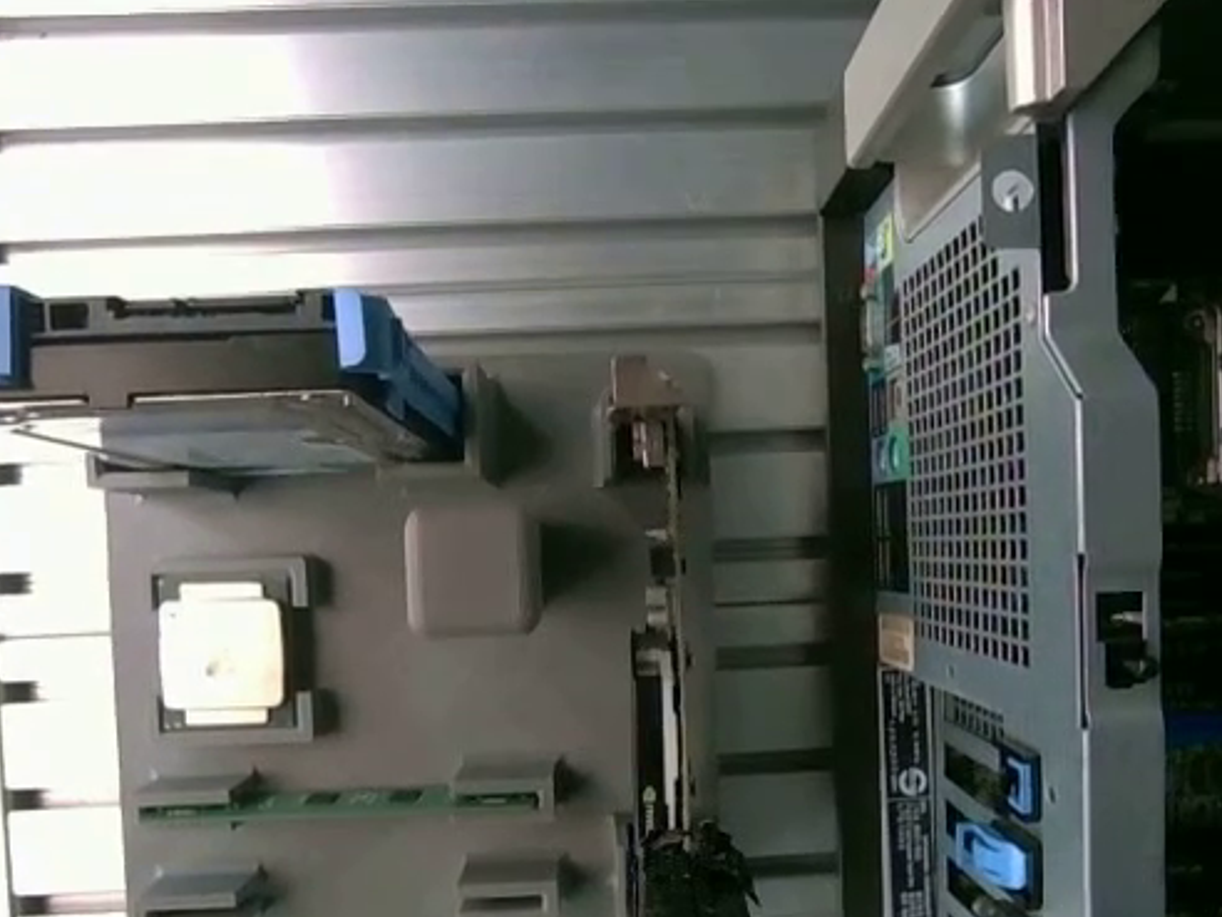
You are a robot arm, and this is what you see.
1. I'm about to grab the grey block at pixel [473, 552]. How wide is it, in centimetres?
2.9 cm
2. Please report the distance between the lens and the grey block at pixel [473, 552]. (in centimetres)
Around 21.7 cm.
